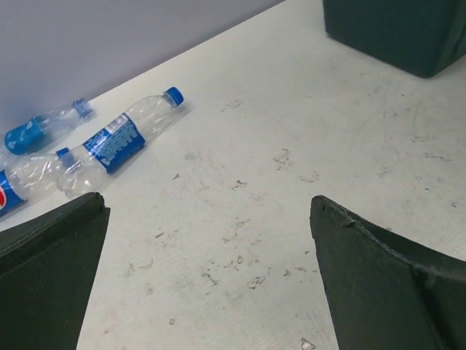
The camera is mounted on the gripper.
Along the camera's viewing axis, the blue cap @ (173, 92) is 0.555 m out.
To line the gripper up with the dark bin @ (412, 12), it needs to move 0.255 m right.
For alignment with the blue cap @ (173, 92), the direction of travel is left.
